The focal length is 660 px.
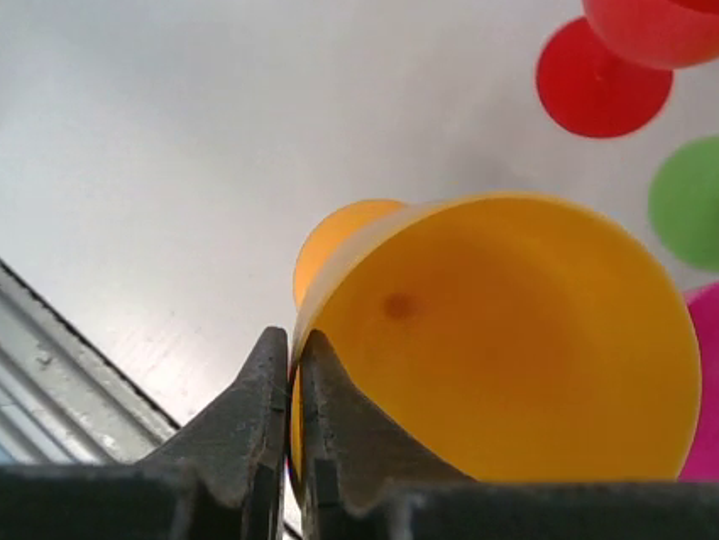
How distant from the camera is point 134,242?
41.7 cm

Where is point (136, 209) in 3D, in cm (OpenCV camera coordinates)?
(-14.5, -4.0, 41.8)

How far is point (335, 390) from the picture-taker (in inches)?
4.11

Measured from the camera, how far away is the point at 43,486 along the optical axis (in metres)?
0.033

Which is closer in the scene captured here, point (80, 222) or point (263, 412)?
point (263, 412)

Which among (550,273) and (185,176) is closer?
(550,273)

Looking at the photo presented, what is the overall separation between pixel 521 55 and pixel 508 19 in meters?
0.024

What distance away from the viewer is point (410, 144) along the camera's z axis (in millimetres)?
403

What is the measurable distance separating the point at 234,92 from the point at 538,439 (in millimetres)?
317

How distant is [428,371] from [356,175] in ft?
0.762

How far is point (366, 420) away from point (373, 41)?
1.170ft

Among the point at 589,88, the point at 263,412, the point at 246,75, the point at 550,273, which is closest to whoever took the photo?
the point at 263,412

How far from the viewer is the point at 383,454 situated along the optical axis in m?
0.081

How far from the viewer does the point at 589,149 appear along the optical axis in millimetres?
392

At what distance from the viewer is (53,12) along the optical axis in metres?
0.438

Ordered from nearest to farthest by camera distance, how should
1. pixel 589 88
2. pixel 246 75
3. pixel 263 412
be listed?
1. pixel 263 412
2. pixel 589 88
3. pixel 246 75

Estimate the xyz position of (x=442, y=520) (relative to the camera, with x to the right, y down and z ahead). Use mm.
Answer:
(4, 12, 33)

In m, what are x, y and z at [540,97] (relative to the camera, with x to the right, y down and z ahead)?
(0.105, -0.101, 0.396)

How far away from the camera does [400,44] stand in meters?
0.409

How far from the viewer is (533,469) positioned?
17.1 cm

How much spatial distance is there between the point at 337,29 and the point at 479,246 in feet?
0.920

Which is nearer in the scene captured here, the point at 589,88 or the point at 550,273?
the point at 550,273

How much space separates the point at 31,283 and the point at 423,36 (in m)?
0.299
